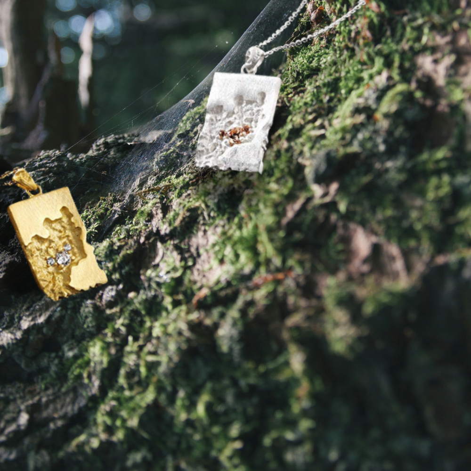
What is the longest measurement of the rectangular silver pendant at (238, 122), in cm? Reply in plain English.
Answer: Tip to tip, the rectangular silver pendant at (238, 122) measures about 2.0 centimeters.
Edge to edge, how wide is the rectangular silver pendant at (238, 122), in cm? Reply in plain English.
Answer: Measured across, the rectangular silver pendant at (238, 122) comes to 1.3 centimeters.
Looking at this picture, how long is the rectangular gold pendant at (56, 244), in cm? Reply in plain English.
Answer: In the real world, the longest dimension of the rectangular gold pendant at (56, 244) is about 2.2 centimeters.
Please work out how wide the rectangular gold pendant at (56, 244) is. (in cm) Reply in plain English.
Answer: Side to side, the width of the rectangular gold pendant at (56, 244) is about 1.4 centimeters.
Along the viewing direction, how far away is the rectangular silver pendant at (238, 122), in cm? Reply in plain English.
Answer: The camera is separated from the rectangular silver pendant at (238, 122) by 10.2 centimeters.
